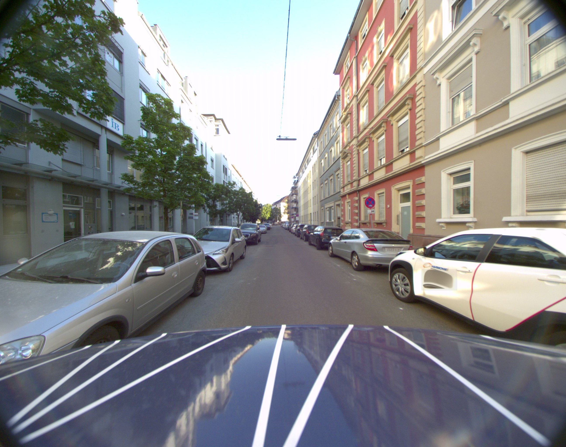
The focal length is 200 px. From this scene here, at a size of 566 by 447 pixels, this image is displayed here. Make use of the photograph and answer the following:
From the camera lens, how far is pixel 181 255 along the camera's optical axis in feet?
12.5

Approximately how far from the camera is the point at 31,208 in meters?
8.05

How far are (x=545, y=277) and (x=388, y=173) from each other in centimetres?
1145

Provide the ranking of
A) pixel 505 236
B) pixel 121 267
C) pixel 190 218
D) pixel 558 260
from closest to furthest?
pixel 558 260 < pixel 121 267 < pixel 505 236 < pixel 190 218

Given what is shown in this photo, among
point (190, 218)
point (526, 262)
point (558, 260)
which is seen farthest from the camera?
point (190, 218)

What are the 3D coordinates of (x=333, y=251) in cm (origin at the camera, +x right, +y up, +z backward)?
(219, -116, -881)

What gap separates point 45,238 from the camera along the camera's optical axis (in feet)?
27.9

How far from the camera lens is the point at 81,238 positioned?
1022cm

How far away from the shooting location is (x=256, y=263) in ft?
28.0

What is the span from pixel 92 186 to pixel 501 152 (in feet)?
52.7

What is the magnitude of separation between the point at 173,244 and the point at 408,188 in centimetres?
1100

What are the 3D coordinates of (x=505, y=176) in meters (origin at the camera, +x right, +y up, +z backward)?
(6.58, 1.47, -5.90)

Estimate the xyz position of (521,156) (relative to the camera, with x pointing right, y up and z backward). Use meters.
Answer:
(6.60, 1.93, -5.53)

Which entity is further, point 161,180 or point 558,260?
point 161,180

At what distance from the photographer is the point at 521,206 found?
5.56 metres

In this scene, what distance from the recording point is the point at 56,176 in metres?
8.95

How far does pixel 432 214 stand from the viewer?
874cm

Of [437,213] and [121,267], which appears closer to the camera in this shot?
[121,267]

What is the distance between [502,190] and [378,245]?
4.15 m

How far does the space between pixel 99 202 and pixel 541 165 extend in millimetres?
20172

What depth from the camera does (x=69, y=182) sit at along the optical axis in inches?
331

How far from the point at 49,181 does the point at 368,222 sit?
17375 millimetres

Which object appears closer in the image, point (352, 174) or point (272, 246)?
point (272, 246)
